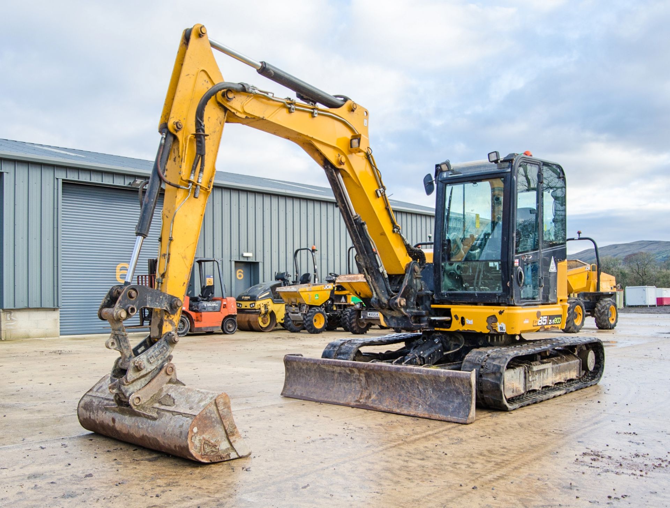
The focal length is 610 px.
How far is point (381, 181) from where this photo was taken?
767 cm

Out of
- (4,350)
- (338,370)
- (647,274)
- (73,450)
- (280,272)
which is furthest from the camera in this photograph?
(647,274)

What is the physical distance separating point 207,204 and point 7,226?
6606 millimetres

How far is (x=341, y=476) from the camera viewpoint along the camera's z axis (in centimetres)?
454

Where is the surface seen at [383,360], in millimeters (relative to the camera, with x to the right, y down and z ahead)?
(667, 1460, 8352)

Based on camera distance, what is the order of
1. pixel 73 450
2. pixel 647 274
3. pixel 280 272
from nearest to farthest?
pixel 73 450, pixel 280 272, pixel 647 274

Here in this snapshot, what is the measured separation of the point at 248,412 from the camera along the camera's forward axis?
6.73 meters

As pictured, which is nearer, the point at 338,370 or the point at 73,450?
the point at 73,450

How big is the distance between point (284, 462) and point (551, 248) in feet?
15.7

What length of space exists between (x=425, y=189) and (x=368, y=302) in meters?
1.69

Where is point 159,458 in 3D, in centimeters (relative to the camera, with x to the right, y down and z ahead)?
(-146, 170, 507)

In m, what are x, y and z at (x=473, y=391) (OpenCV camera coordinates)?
(1.40, 1.39, 6.18)

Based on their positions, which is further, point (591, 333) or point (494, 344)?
point (591, 333)

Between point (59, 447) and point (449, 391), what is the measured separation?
3.75m

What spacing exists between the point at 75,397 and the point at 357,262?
402 cm

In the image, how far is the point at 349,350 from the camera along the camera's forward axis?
26.2ft

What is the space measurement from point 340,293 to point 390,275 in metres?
11.1

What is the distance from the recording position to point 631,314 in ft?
105

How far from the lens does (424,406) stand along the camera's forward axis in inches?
253

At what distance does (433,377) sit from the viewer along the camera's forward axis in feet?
21.1

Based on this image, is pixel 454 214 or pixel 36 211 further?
pixel 36 211

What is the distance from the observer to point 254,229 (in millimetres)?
23031

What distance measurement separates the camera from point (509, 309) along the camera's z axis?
708 cm
